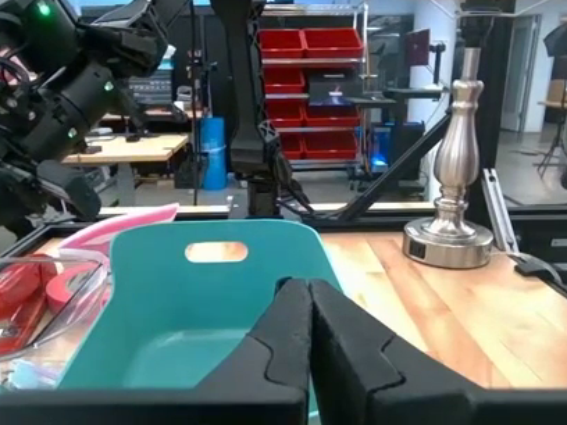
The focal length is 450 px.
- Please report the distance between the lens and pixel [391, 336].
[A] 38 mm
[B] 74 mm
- B
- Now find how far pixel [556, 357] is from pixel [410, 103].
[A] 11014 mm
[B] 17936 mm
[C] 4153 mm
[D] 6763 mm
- C
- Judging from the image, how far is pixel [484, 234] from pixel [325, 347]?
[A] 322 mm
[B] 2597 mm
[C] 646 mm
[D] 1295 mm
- C
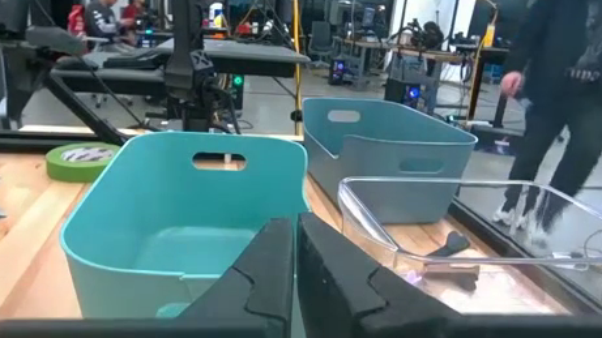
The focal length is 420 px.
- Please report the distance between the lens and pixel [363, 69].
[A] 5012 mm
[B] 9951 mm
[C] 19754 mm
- A
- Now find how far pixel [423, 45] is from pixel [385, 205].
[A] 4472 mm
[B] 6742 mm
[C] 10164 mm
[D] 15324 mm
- A
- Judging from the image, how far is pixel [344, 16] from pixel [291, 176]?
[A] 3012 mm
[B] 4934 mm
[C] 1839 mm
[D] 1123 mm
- B
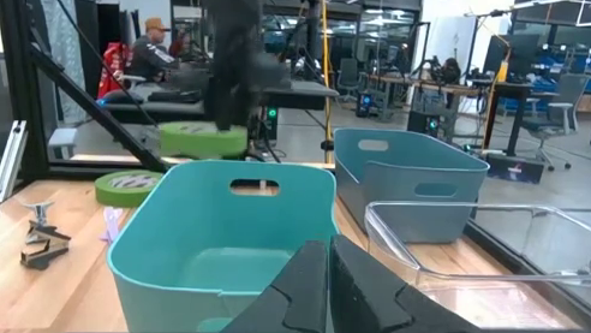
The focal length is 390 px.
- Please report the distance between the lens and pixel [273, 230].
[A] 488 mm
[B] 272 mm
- A
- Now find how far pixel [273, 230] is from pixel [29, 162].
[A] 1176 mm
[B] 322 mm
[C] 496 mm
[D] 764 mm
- C
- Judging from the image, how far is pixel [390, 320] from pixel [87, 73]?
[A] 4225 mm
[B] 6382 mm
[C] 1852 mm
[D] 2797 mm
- B
